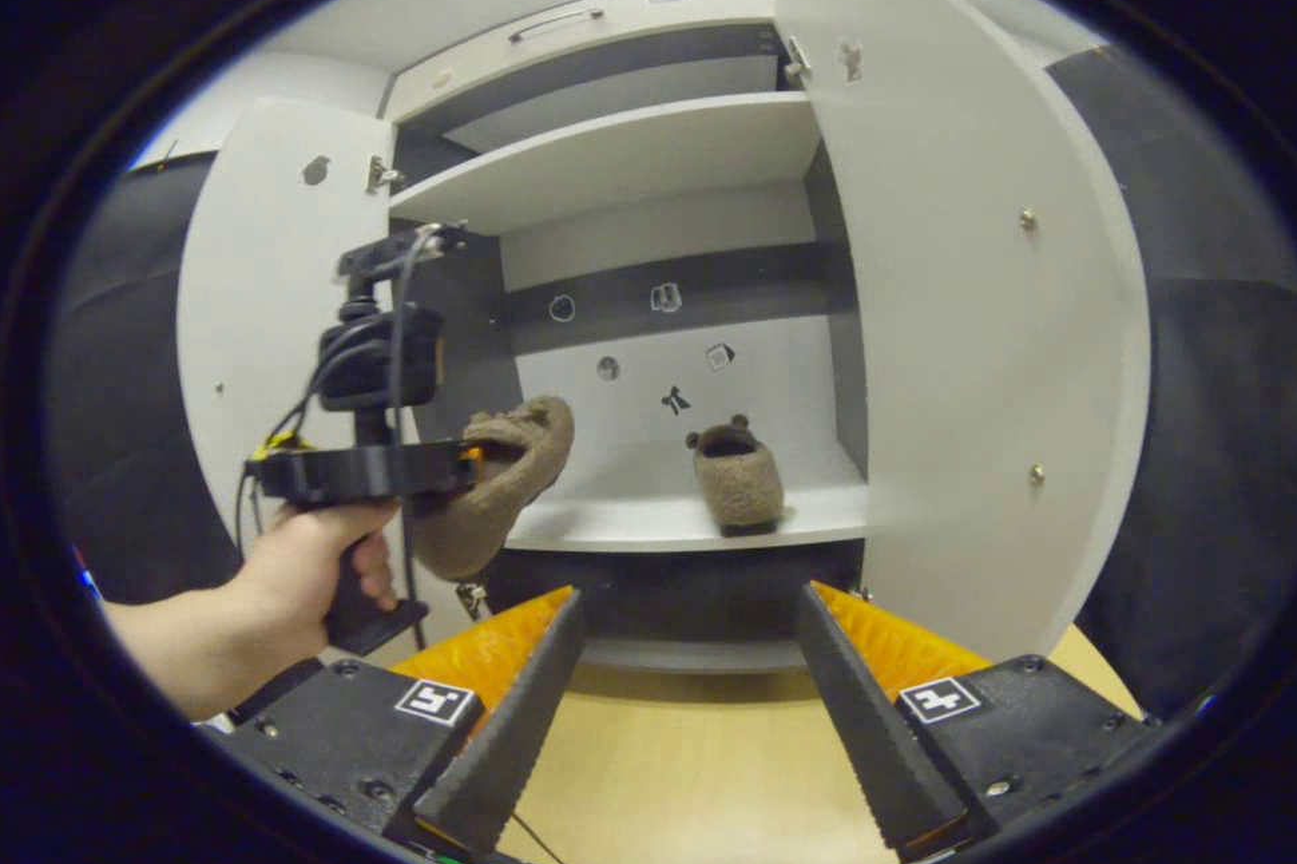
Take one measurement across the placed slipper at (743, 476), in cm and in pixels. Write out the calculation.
True size ≈ 7.0 cm
Edges: (703, 493), (776, 464)
Apparent size = √((776 - 703)² + (493 - 464)²) = 79 px
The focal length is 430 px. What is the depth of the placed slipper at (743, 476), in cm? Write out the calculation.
Depth = focal length · true size / apparent size = 430 · 7.0 / 79 = 38.1 cm
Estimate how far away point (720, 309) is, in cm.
63.0
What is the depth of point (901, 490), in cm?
28.0
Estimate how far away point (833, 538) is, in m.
0.370
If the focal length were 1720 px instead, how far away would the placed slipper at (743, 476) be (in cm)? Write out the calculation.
Depth = focal length · true size / apparent size = 1720 · 7.0 / 79 = 152.4 cm
